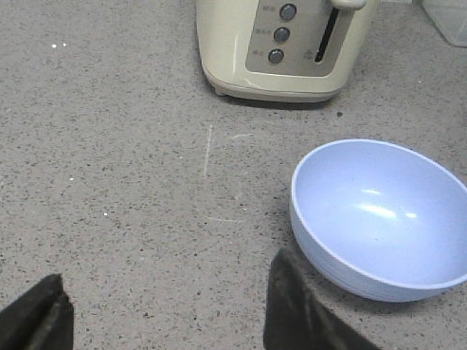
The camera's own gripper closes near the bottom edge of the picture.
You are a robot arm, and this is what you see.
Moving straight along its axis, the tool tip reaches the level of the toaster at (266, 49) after 34 cm.
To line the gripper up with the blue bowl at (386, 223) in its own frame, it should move 17 cm right and 7 cm down.
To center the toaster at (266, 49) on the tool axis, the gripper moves 8 cm right and 6 cm up.
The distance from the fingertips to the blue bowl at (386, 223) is 30 cm.
